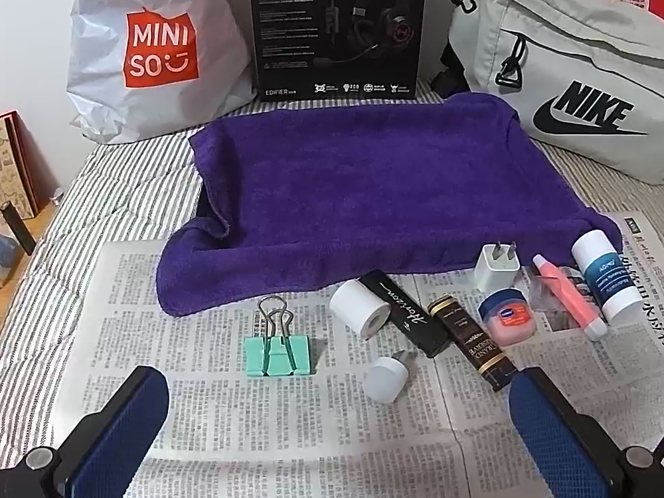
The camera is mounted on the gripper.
Prompt: Relative to the green binder clip, is the purple towel at (x=380, y=176) farther from or closer to the camera?
Response: farther

Prompt: For the purple towel at (x=380, y=176), the stationary target, which direction must the green binder clip be moved horizontally in the image?
Response: right

Prompt: Seen from the wrist camera, is moving the white-blue bottle toward the black headset box at (x=338, y=10) a move to the right or to the left?
Response: left

Prompt: Is the white cap at (x=386, y=380) less than 4 cm in width?
Response: yes

